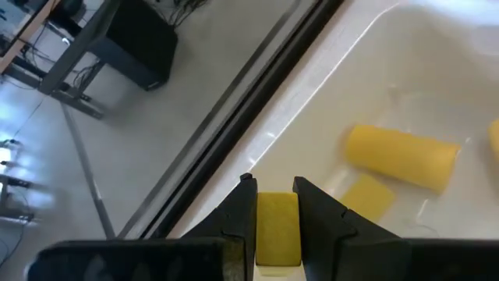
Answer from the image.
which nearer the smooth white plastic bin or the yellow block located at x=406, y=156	the yellow block
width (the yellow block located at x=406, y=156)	2.8 cm
